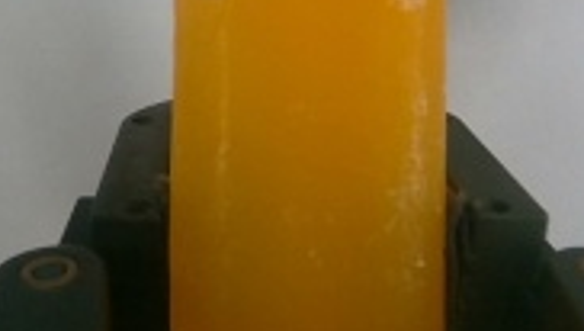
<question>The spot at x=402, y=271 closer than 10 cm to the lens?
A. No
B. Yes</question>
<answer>B. Yes</answer>
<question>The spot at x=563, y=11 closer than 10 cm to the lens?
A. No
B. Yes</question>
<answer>A. No</answer>
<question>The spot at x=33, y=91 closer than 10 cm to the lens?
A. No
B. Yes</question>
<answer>A. No</answer>
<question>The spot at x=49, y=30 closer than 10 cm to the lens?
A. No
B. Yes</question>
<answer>A. No</answer>
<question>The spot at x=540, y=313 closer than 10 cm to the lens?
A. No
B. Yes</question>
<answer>B. Yes</answer>
